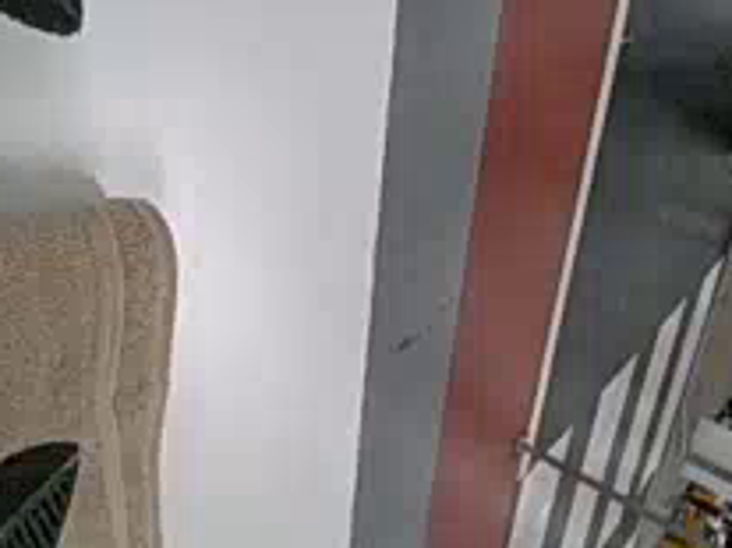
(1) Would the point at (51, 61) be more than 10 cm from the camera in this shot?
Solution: yes
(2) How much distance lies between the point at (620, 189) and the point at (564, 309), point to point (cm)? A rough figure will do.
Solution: approx. 62 cm
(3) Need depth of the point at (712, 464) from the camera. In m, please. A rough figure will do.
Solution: approx. 7.24 m
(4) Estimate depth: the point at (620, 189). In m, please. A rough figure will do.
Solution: approx. 3.46 m
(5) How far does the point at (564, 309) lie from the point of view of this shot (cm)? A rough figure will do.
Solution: approx. 341 cm
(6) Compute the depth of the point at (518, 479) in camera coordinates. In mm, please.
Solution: approx. 3736 mm
